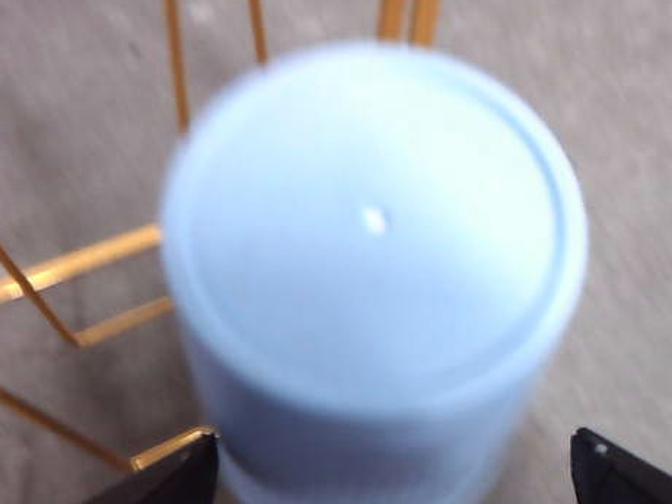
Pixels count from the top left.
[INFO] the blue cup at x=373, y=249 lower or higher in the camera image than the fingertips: Higher.
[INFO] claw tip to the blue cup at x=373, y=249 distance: 6 cm.
